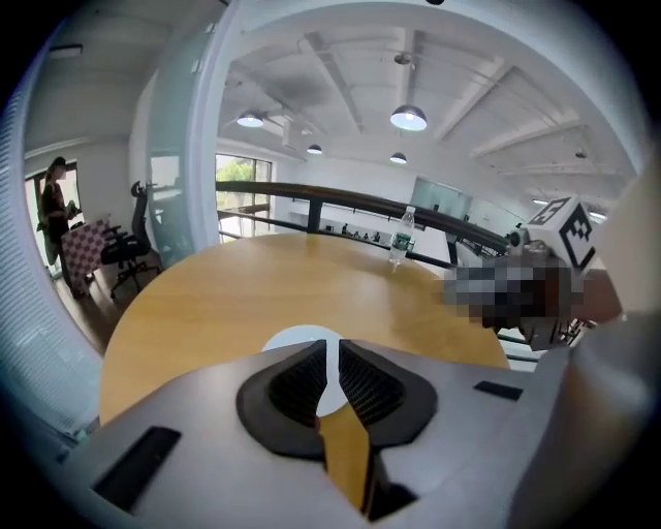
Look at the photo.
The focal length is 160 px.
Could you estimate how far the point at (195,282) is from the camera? 0.334 m
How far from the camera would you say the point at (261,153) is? 4.477 m
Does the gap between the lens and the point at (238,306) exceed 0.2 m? Yes
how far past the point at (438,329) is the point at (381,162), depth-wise 4.729 m
